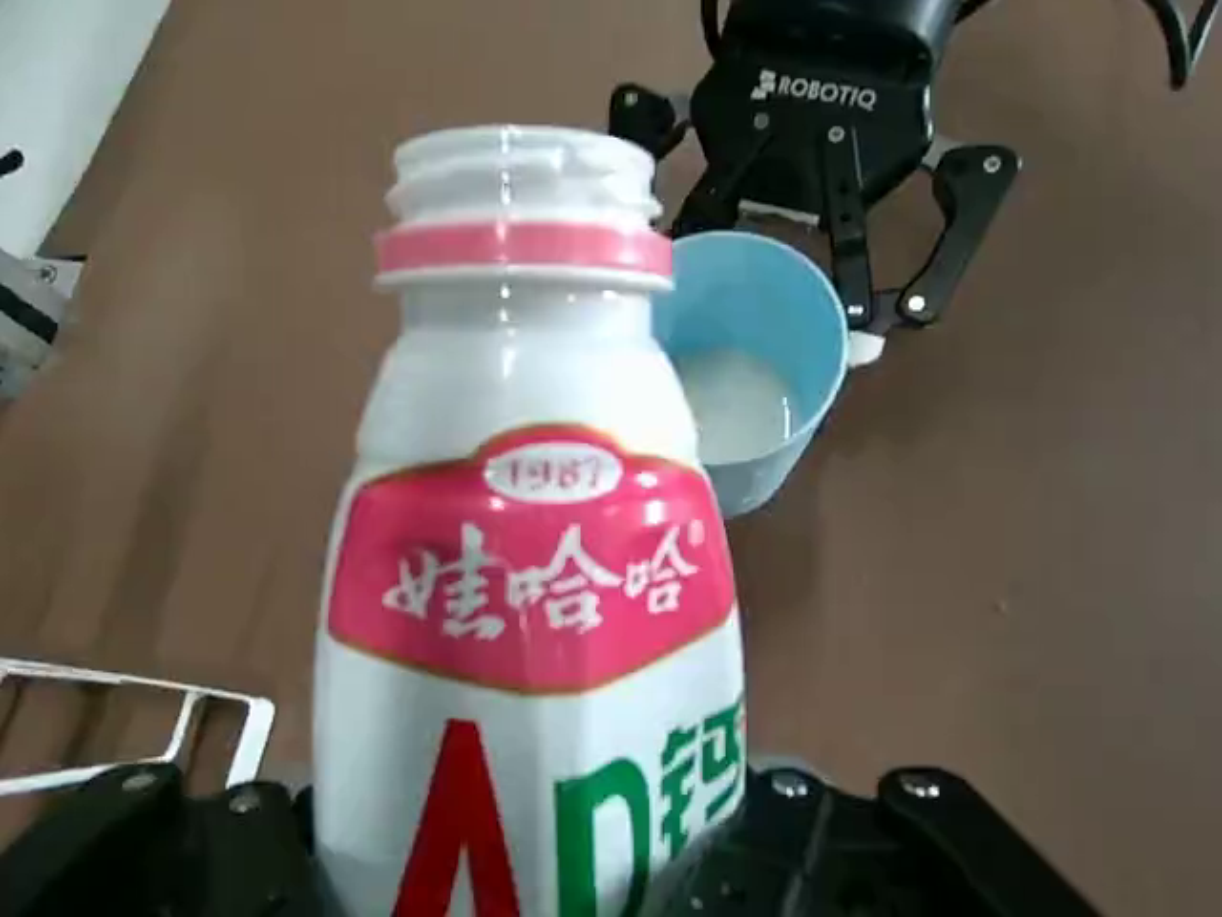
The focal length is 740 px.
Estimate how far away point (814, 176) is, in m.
0.254
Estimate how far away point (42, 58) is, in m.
0.421
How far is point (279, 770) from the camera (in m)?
0.261
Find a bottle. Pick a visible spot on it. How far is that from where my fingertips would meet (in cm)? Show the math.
Where the fingertips would meet: at (575, 709), depth ≈ 15.6 cm
Bottle: at (529, 631), depth ≈ 8.2 cm
Ahead = object depth − fingertip depth = 8.2 − 15.6 = -7.4 cm
Right of the fingertips ≈ -0.1 cm
Down from the fingertips ≈ -3.3 cm
Straight-line distance = √(ahead² + right² + down²) = √((-7.4)² + (-0.1)² + (-3.3)²) = 8.1 cm
